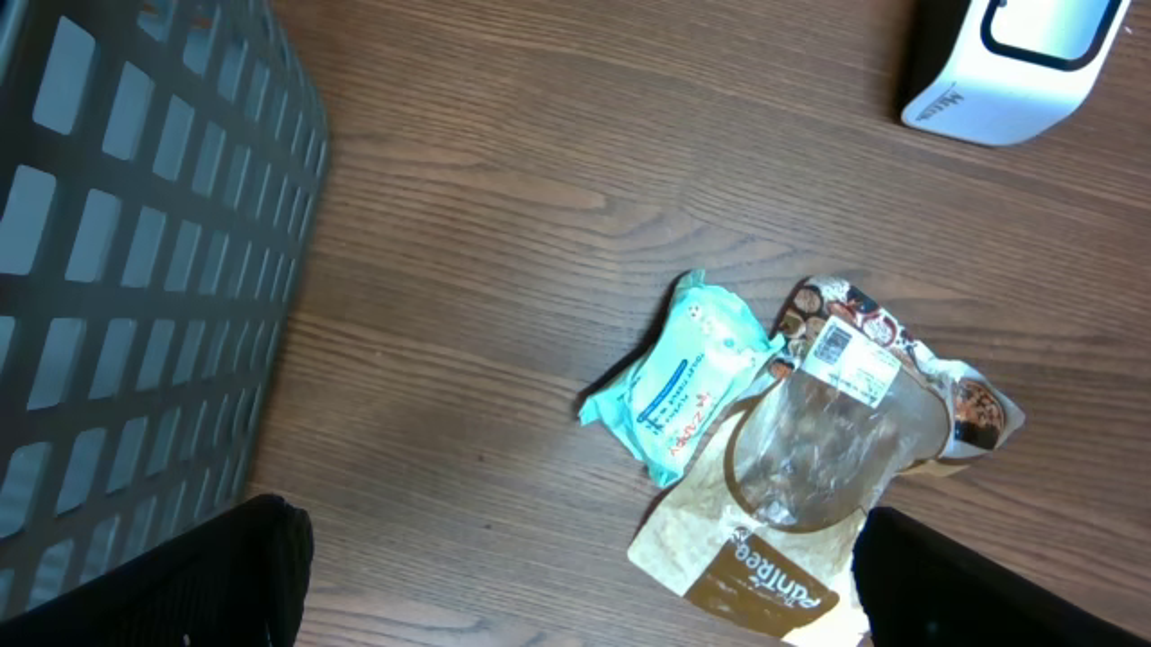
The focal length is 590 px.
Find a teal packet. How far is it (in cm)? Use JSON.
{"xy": [660, 401], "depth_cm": 35.4}
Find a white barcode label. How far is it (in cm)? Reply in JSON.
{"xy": [849, 362], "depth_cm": 36.3}
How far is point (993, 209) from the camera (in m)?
0.406
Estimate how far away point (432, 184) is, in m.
0.380
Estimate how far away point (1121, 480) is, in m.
0.406
